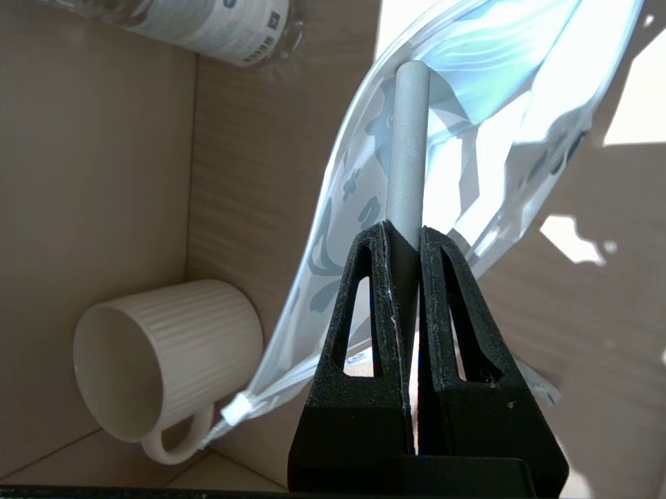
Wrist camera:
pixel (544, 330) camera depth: 24.6 centimetres.
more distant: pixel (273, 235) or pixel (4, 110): Pixel (273, 235).
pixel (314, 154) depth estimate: 30.8 centimetres.
